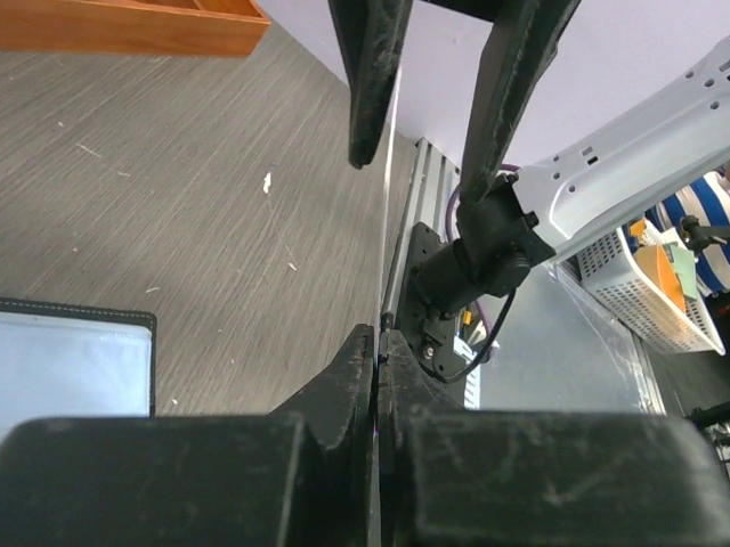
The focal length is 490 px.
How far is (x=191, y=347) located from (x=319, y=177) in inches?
10.00

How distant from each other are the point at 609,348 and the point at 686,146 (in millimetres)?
526

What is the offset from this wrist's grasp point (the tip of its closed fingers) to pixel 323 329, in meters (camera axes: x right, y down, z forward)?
(-0.037, 0.028, 0.258)

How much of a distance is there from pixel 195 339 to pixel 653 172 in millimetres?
359

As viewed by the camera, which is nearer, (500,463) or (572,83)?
(500,463)

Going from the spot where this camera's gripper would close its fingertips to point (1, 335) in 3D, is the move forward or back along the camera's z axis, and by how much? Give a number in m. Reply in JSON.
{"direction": "forward", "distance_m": 0.100}

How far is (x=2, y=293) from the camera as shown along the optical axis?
26.9cm

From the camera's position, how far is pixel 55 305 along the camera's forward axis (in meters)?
0.277

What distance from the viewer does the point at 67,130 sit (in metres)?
0.348

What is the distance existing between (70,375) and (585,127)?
681 millimetres

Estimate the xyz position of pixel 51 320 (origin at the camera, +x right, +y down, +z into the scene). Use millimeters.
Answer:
(-168, 26, 268)

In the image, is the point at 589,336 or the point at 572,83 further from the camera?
the point at 589,336

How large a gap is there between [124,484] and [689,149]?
16.85 inches

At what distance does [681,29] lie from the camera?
578 millimetres

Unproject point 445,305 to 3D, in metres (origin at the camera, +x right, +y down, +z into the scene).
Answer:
(0.081, 0.033, 0.495)

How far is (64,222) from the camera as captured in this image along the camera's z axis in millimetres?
312

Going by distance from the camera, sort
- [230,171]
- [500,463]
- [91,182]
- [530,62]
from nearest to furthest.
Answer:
[500,463], [530,62], [91,182], [230,171]

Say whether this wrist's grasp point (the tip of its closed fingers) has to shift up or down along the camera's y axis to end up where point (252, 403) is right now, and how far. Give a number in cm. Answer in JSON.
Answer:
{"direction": "down", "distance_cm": 6.8}

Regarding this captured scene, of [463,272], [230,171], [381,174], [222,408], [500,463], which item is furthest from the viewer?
[381,174]

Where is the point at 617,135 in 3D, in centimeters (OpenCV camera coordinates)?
(20.0, -10.9, 38.1)

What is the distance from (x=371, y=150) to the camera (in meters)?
0.121

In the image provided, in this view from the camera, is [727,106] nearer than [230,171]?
Yes

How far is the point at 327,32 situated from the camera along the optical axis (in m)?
0.641

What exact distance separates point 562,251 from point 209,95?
35.6 centimetres

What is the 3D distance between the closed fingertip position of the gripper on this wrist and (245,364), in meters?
0.216

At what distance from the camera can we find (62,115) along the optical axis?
0.351 m

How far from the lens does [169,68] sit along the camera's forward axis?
1.484 feet
